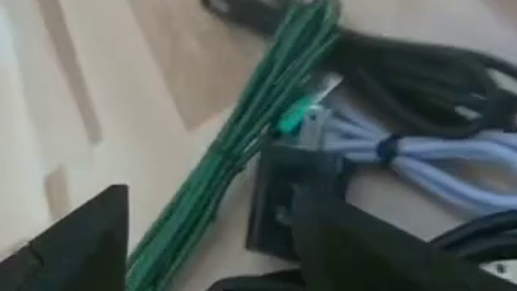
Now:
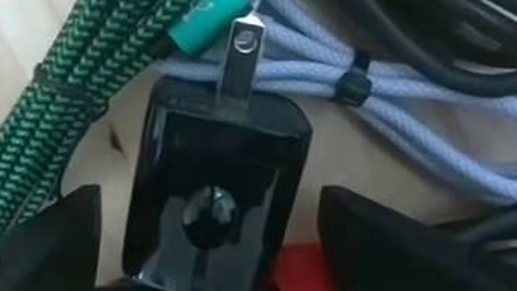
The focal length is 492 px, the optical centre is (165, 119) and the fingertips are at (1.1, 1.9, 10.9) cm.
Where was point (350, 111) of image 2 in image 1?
[393, 170]
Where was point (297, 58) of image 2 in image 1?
[355, 139]
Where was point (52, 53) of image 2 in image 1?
[216, 137]
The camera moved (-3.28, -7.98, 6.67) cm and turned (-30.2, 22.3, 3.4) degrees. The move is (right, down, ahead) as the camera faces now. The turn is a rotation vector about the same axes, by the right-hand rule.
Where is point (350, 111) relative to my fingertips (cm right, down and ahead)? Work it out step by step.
In image 1: (393, 170)
Lens distortion: small
With the camera's turn undone = (393, 170) rotated by (30.2, -22.3, -3.4) degrees = (188, -106)
Disparity in y = -106 − 111 = -217 px
Pixels from centre = -106 − 119 = -225 px
Depth = (focal length × move down − pixels from centre × move ahead) / disparity = (492 × (-7.98) − (-225) × 6.67) / (-217) = (-3926.16 − (-1500.75)) / (-217) = -2425.41 / (-217) = 11.2 cm
Right of the camera = (x − centre x) × depth / focal length = (350 − 165) × 11.2 / 492 = 4.2 cm
Down from the camera = (y − centre y) × depth / focal length = (111 − 119) × 11.2 / 492 = -0.2 cm
Offset = (right, down, depth) − fingertips = (4.2, -0.2, 11.2) − (1.1, 1.9, 10.9) = (3.1, -2.1, 0.3) cm
Between the fingers? no
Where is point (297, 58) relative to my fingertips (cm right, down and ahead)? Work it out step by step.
In image 1: (355, 139)
Lens distortion: small
With the camera's turn undone = (355, 139) rotated by (30.2, -22.3, -3.4) degrees = (154, -142)
Disparity in y = -142 − 58 = -200 px
Pixels from centre = -142 − 119 = -261 px
Depth = (focal length × move down − pixels from centre × move ahead) / disparity = (492 × (-7.98) − (-261) × 6.67) / (-200) = (-3926.16 − (-1740.87)) / (-200) = -2185.29 / (-200) = 10.9 cm
Right of the camera = (x − centre x) × depth / focal length = (297 − 165) × 10.9 / 492 = 2.9 cm
Down from the camera = (y − centre y) × depth / focal length = (58 − 119) × 10.9 / 492 = -1.4 cm
Offset = (right, down, depth) − fingertips = (2.9, -1.4, 10.9) − (1.1, 1.9, 10.9) = (1.8, -3.3, 0.0) cm
Between the fingers? no
